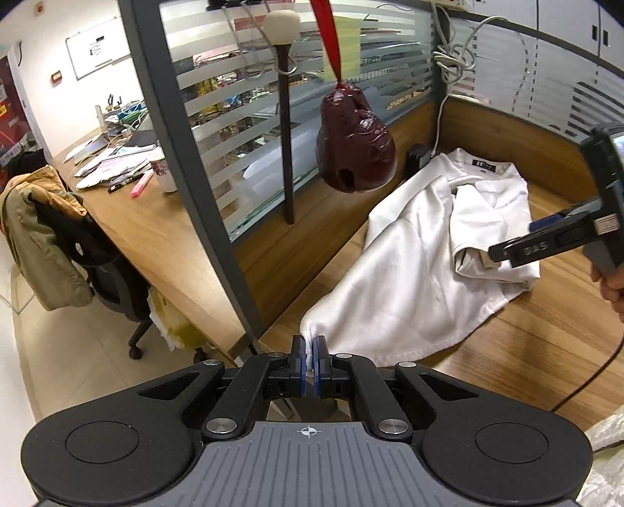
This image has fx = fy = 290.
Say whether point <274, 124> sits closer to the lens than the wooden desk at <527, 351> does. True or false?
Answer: true
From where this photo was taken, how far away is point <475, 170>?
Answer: 0.462 m
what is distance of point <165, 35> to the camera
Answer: 0.107 m
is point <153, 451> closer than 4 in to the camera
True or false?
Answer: true
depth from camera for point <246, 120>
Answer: 0.182 m
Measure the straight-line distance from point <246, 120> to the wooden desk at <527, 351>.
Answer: 0.373 m
